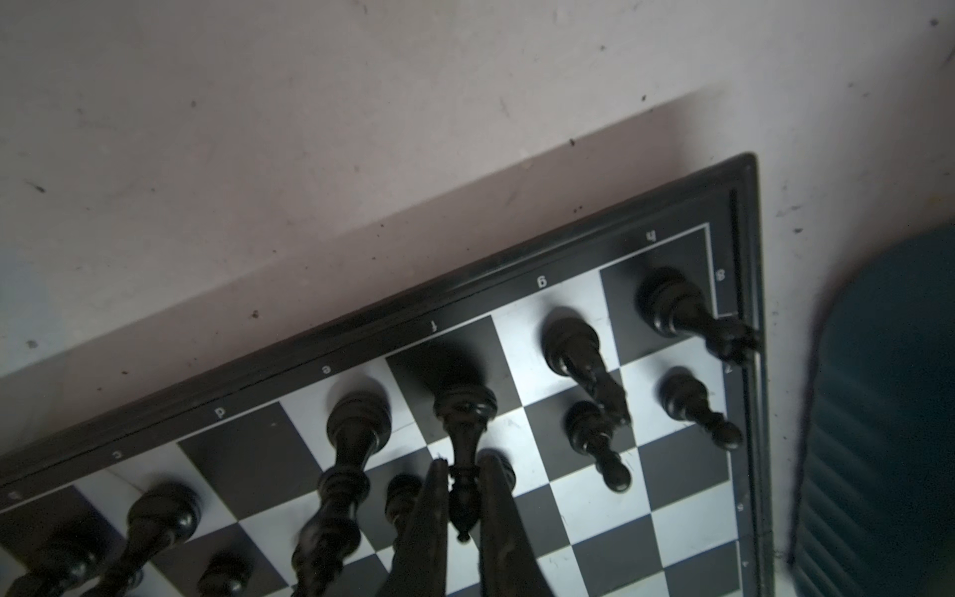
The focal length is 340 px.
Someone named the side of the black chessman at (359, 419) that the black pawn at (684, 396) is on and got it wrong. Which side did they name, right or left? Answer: left
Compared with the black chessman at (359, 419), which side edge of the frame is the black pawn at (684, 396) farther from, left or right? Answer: left
